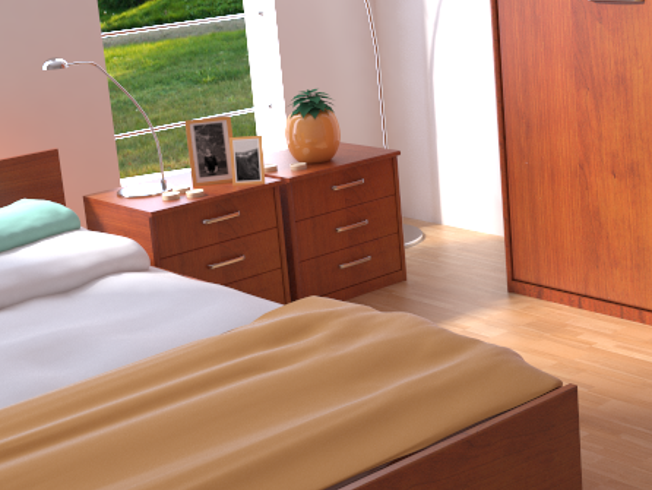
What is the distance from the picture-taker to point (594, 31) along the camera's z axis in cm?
346

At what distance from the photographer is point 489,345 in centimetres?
257

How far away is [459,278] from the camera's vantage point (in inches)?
163

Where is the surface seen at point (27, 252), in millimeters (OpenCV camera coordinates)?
(-757, 17, 3377)

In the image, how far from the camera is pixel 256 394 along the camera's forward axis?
241cm

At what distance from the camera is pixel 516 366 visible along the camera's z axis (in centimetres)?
246

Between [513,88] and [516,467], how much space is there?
5.47 ft

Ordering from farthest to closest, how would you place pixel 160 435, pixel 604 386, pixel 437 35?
pixel 437 35, pixel 604 386, pixel 160 435

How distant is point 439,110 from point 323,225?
38.1 inches

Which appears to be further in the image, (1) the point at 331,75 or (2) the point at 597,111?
(1) the point at 331,75

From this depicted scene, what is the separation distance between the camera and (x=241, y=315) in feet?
9.64

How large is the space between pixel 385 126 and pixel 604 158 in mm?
1310

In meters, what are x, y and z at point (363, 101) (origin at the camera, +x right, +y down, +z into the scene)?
(0.14, -0.54, 4.87)

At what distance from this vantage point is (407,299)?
399 cm

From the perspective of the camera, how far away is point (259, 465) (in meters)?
2.13

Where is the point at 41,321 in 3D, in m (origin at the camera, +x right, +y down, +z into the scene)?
(-0.66, 0.18, 3.11)

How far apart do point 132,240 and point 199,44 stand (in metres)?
3.10

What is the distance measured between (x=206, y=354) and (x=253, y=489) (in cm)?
58

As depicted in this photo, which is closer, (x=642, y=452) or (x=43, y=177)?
(x=642, y=452)

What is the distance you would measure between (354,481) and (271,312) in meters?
0.79

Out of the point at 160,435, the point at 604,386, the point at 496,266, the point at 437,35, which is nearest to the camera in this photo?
the point at 160,435

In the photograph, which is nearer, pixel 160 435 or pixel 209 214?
pixel 160 435

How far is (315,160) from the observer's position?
3.97 metres
